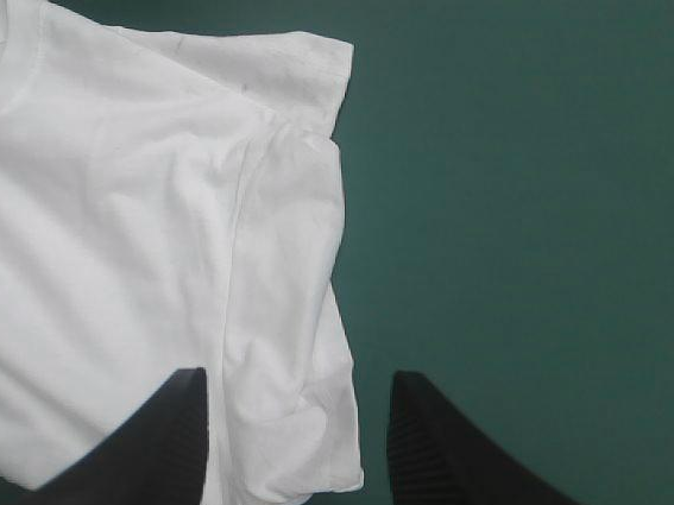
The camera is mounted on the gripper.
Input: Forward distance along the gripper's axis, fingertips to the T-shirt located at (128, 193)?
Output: Approx. 25.7cm.
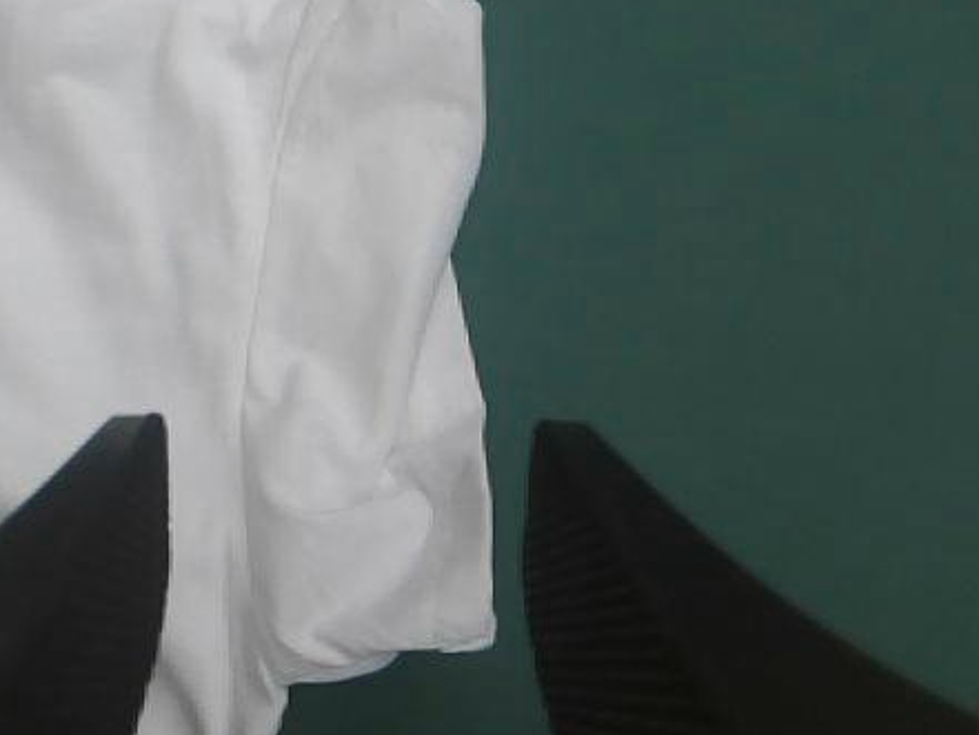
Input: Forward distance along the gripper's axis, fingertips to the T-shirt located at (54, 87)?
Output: Approx. 25.8cm.
